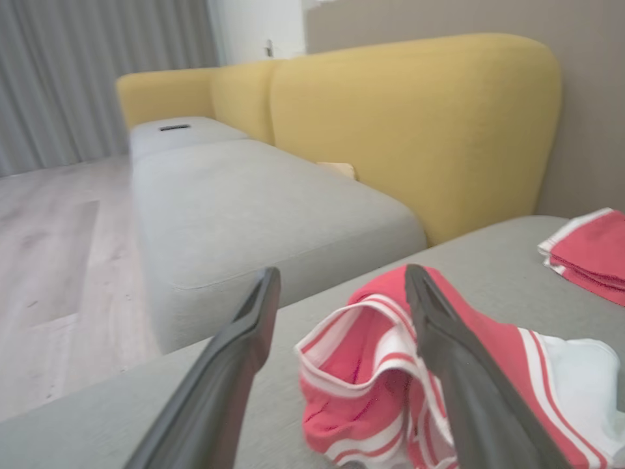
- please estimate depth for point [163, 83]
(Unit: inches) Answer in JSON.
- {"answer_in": 95.5}
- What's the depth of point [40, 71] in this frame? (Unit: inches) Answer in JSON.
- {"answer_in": 109.7}
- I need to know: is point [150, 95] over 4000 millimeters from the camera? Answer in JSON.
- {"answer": false}
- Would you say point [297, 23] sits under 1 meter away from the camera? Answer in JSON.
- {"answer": false}
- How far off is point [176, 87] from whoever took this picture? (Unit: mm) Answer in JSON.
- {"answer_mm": 2460}
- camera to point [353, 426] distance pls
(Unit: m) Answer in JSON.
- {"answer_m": 0.182}
